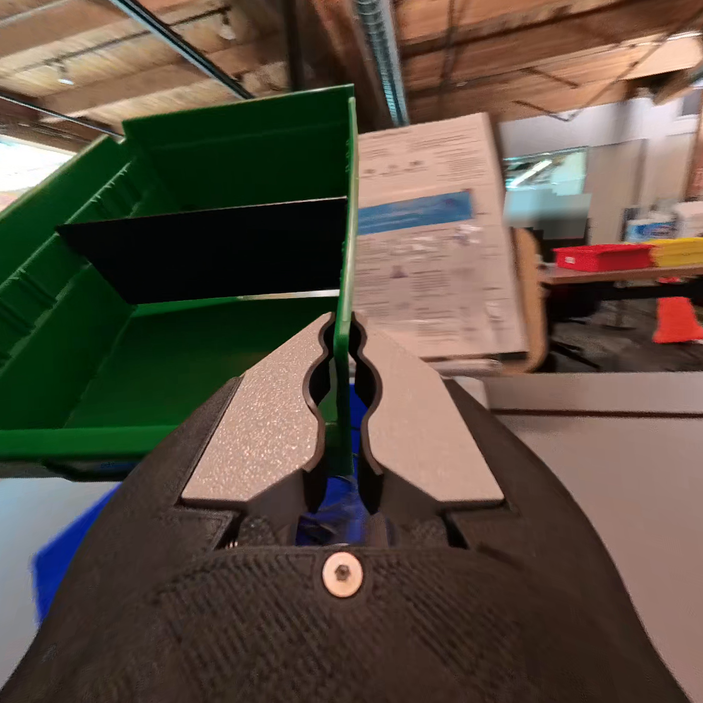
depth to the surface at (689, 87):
495.2 cm
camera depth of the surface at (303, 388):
9.0 cm
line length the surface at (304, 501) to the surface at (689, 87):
803.3 cm
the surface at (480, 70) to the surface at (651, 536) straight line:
586.7 cm
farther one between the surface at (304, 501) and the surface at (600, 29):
The surface at (600, 29)
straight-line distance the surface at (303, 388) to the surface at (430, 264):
47.8 cm
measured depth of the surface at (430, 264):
52.3 cm
